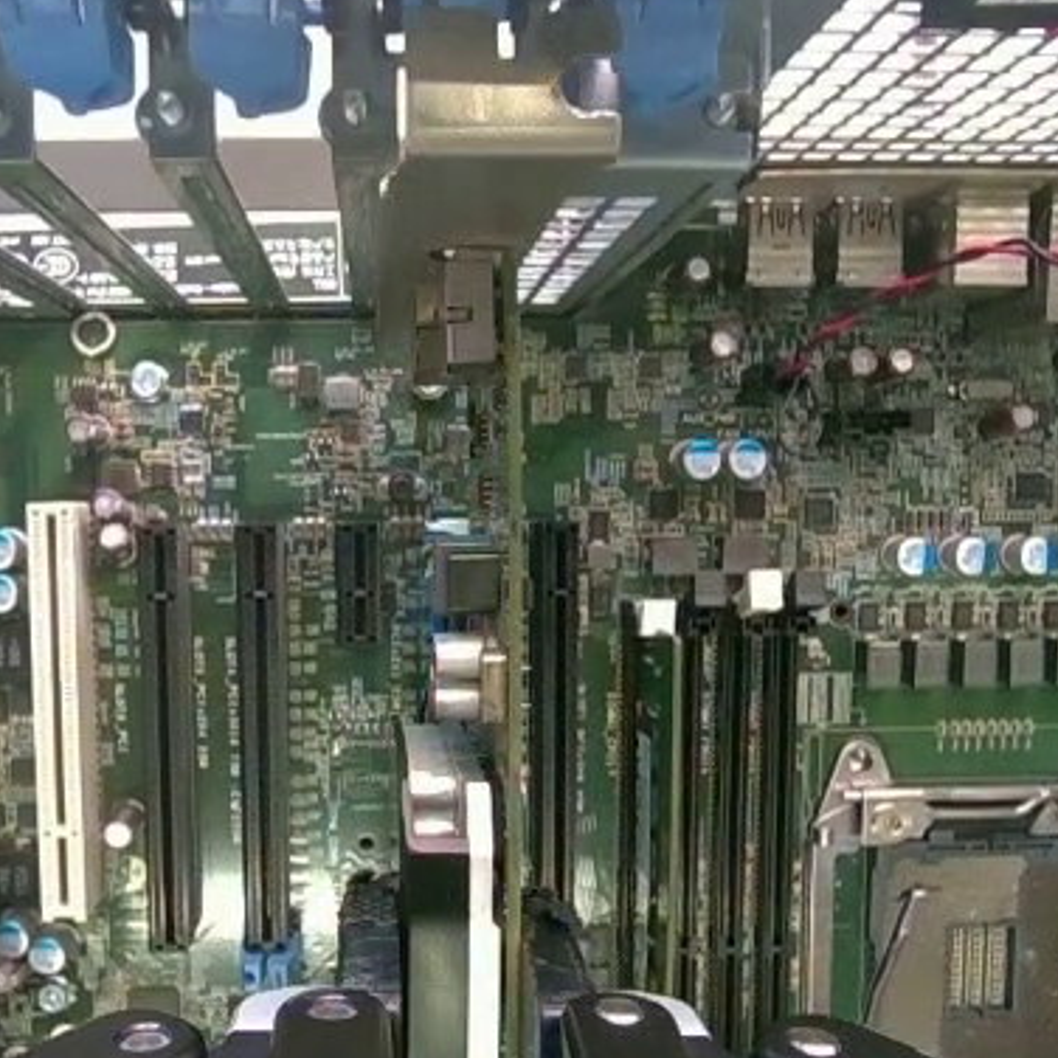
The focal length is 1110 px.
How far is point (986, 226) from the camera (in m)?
0.205
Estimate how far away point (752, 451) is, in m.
0.226
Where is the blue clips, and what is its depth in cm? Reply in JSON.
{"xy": [68, 21], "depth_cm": 10.8}
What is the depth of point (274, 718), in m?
0.236
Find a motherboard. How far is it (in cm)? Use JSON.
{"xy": [685, 431], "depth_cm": 23.4}
